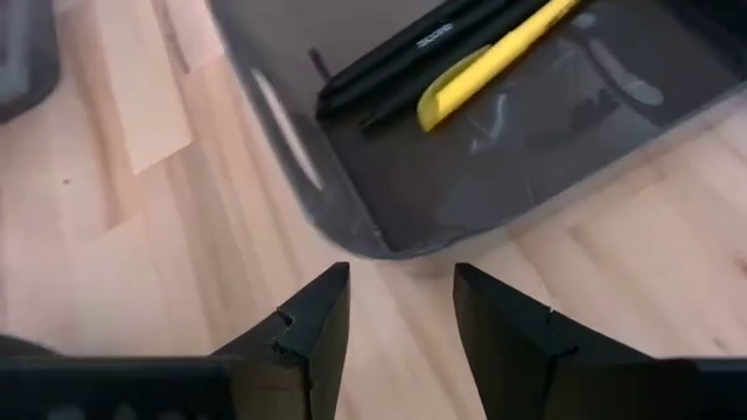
Input: Along the line the hand is pointing, how far ahead of the fingertips does the dark bin located at (467, 152) lie?
Output: 3.2 inches
Input: In the camera on the hand, the dark bin located at (467, 152) is how much up or down from the gripper center line?
Output: up by 0.8 inches
Input: Must the jaws be moved left so they line up with the dark bin located at (467, 152)?
Output: no
